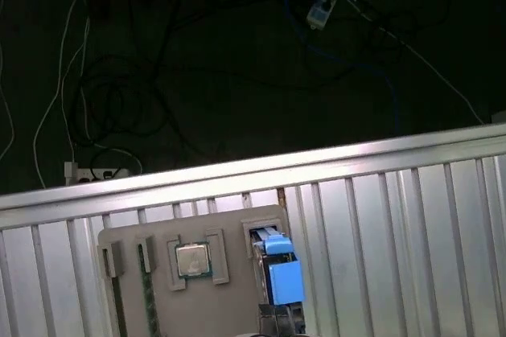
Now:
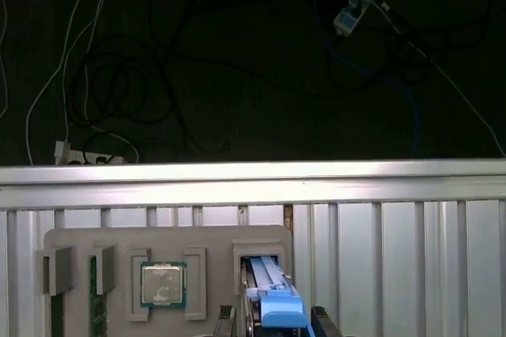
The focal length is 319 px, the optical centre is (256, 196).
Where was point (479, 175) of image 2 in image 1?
[426, 146]
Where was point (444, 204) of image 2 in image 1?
[401, 172]
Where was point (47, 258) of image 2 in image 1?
[105, 250]
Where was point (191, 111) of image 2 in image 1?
[185, 118]
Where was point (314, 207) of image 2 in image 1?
[301, 187]
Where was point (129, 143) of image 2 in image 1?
[131, 155]
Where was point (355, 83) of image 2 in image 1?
[333, 72]
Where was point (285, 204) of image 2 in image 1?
[277, 188]
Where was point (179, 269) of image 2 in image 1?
[204, 247]
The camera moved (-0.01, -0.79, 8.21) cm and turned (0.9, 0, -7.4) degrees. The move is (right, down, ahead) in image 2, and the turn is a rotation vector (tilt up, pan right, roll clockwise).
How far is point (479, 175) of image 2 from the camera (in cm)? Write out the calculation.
In image 1: (426, 146)
Lens distortion: small
With the camera's turn undone = (426, 146) rotated by (-0.9, 0, 7.4) degrees = (430, 173)
Shift in x = 430 - 479 = -49 px
Pixels from centre = 430 - 256 = 174 px
Depth = (focal length · move right - pixels from centre · move ahead) / shift = (319 · (-0.01) - 174 · 8.21) / (-49) = (-3.19 - 1428.54) / (-49) = -1431.73 / (-49) = 29.2 cm
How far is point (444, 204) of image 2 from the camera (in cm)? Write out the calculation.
In image 1: (401, 172)
Lens distortion: small
With the camera's turn undone = (401, 172) rotated by (-0.9, 0, 7.4) degrees = (402, 196)
Shift in x = 402 - 444 = -42 px
Pixels from centre = 402 - 256 = 146 px
Depth = (focal length · move right - pixels from centre · move ahead) / shift = (319 · (-0.01) - 146 · 8.21) / (-42) = (-3.19 - 1198.66) / (-42) = -1201.85 / (-42) = 28.6 cm
